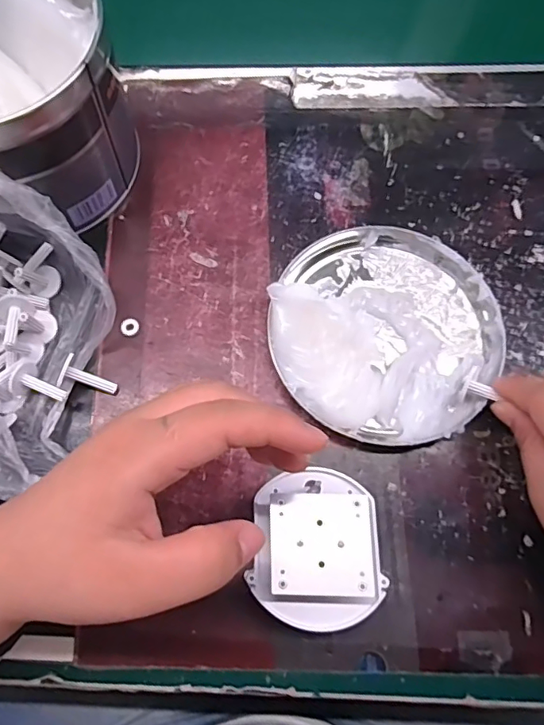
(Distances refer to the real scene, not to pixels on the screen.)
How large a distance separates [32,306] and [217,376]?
118 mm

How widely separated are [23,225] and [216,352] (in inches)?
5.29

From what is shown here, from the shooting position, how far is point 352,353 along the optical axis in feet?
0.941

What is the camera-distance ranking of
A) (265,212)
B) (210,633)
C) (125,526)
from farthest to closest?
1. (265,212)
2. (210,633)
3. (125,526)

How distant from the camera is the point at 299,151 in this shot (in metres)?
0.347

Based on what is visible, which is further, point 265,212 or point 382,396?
point 265,212

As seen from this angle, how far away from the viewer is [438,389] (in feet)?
0.982

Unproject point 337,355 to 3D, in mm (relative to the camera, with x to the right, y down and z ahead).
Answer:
(34, -4, 285)

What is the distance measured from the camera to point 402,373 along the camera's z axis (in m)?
0.299

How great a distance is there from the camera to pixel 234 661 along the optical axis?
0.846 feet

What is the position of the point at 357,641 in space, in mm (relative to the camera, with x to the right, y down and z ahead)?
(40, 136, 262)

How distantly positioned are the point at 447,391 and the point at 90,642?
0.752 ft

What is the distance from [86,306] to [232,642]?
0.195m

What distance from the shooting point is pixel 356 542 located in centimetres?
23.5

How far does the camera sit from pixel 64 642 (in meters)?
0.251

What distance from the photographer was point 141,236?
320 millimetres

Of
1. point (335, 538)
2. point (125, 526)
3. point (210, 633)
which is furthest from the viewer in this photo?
point (210, 633)

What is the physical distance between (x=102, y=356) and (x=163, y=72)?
220 millimetres

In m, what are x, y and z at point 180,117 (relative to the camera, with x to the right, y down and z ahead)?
(-0.064, -0.170, 0.349)

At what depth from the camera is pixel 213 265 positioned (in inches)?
12.53

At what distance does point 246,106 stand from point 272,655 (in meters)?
0.338

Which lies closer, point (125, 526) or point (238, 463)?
point (125, 526)

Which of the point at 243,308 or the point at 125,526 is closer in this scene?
the point at 125,526
